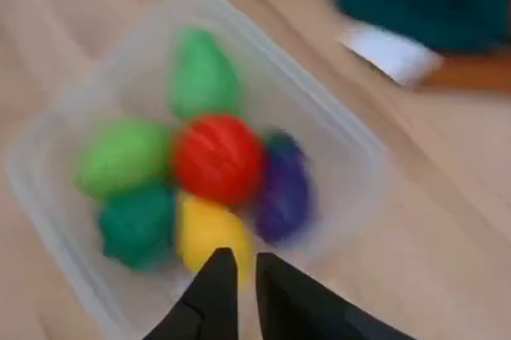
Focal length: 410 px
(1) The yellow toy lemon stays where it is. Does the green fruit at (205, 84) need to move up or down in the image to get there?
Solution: down
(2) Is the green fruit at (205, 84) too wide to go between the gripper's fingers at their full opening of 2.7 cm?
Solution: yes
